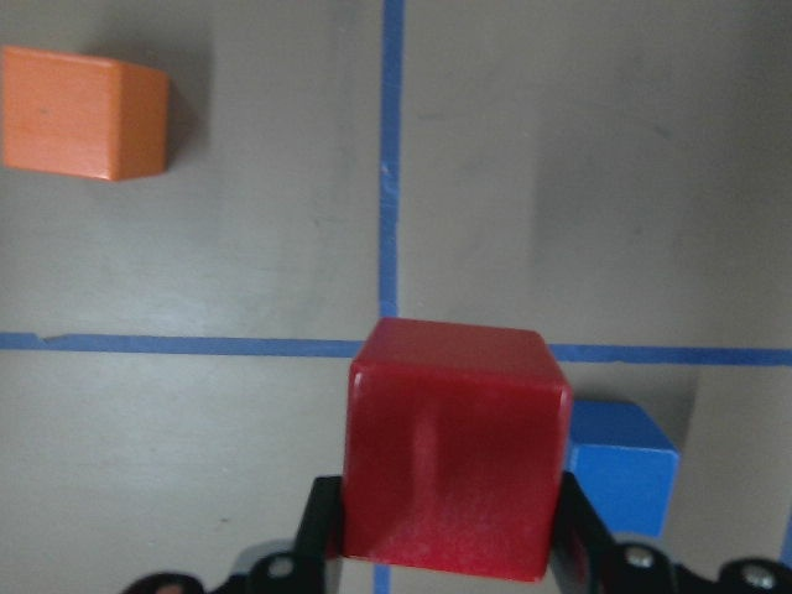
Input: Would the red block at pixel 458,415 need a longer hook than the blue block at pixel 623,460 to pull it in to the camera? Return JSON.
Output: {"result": "no"}
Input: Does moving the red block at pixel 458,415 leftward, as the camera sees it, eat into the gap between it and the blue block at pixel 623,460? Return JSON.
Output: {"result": "no"}
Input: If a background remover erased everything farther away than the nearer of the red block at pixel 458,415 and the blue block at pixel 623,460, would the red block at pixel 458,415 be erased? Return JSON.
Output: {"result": "no"}
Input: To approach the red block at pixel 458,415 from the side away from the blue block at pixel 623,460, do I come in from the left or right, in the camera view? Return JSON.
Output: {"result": "left"}
